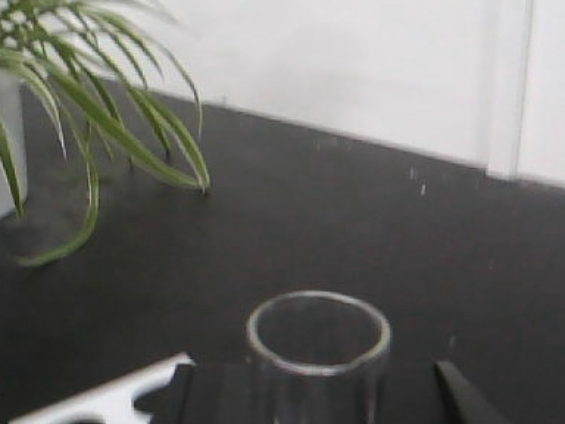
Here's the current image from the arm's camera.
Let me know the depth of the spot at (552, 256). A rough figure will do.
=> 54 cm
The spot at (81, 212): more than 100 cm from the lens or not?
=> No
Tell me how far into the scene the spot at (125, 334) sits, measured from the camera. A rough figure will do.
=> 47 cm
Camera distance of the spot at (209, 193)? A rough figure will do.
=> 68 cm
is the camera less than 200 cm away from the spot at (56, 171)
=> Yes
